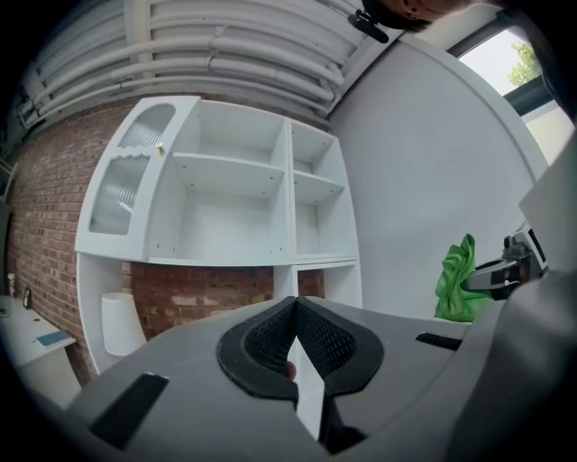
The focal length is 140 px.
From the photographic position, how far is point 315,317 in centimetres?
8.0

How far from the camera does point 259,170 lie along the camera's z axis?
0.453 metres

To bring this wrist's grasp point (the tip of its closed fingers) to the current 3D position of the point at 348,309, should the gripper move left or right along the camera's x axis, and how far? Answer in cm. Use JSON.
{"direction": "right", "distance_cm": 3.0}

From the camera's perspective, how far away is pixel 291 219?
0.431 metres

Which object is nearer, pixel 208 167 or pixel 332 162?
pixel 208 167

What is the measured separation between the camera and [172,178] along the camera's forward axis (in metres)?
0.354

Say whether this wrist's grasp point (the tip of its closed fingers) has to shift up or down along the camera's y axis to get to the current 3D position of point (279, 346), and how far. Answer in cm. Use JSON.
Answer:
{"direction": "down", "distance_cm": 3.0}

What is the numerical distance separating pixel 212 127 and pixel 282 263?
2.378 feet

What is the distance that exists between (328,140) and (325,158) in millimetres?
103

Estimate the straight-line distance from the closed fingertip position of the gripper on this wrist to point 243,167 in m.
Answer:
0.452

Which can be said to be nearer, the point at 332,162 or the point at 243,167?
the point at 243,167

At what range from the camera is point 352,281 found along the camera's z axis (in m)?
0.516

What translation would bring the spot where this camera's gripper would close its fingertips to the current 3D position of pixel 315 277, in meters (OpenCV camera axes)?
(0.123, 0.220, 0.649)

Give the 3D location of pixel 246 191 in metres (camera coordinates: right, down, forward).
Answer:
(-0.210, -0.177, 0.596)

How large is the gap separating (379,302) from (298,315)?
90.9 centimetres

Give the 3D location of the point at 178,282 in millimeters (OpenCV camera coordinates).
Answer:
(-515, 238, 487)

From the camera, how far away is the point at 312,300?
0.097 metres

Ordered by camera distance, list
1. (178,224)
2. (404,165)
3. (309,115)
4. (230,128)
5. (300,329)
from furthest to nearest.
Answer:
(309,115) > (404,165) > (230,128) > (178,224) > (300,329)

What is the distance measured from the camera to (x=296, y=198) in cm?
69.7

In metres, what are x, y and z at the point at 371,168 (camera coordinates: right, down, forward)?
(0.554, -0.432, 0.825)

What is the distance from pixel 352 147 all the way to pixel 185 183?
1175mm

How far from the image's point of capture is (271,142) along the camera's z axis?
67.1 centimetres

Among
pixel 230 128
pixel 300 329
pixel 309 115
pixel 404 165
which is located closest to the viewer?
pixel 300 329

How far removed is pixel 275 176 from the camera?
1.624 feet

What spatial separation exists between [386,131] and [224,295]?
4.491 ft

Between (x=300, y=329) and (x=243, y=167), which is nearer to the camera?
(x=300, y=329)

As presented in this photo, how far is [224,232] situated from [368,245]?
86.0cm
